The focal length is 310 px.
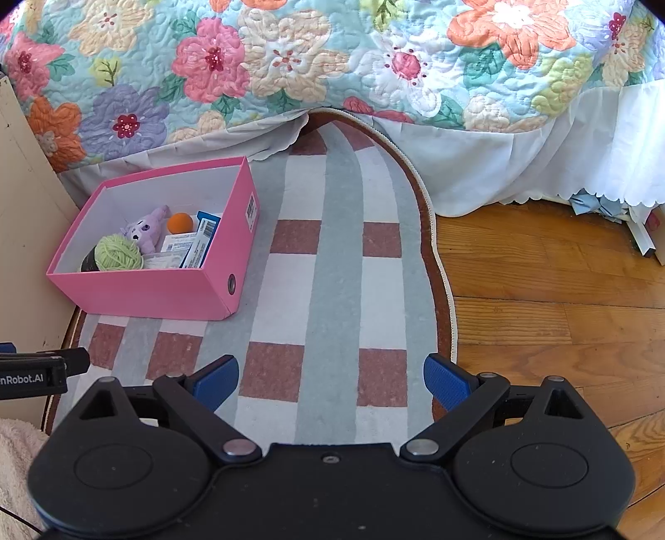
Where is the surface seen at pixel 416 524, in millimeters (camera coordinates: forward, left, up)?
(38, -14, -38)

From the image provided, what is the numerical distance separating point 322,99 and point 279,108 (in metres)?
0.08

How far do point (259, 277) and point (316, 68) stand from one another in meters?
0.29

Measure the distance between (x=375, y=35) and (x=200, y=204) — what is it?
0.37 metres

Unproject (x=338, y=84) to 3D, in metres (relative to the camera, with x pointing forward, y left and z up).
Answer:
(0.342, -0.010, 0.267)

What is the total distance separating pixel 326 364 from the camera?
344mm

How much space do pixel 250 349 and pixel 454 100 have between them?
0.41 meters

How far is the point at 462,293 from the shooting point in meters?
0.39

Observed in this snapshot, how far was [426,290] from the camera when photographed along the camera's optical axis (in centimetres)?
39.3

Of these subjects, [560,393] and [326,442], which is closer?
[560,393]

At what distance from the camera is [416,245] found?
43.5 centimetres

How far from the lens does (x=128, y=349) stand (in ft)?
1.16

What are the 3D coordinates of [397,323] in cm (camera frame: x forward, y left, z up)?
(37.0, -8.2, -4.2)

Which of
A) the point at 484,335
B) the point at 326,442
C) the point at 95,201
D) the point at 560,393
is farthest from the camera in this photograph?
the point at 95,201

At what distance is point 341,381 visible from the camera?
332 millimetres

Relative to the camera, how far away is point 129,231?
1.406 feet

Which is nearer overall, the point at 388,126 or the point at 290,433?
the point at 290,433

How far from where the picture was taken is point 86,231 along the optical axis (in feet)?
1.25

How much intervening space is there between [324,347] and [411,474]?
0.31 m

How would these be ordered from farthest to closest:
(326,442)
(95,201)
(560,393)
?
(95,201) > (326,442) > (560,393)

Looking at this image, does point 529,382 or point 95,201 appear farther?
point 95,201

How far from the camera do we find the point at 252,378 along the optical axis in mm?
336

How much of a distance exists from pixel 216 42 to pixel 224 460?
0.51m
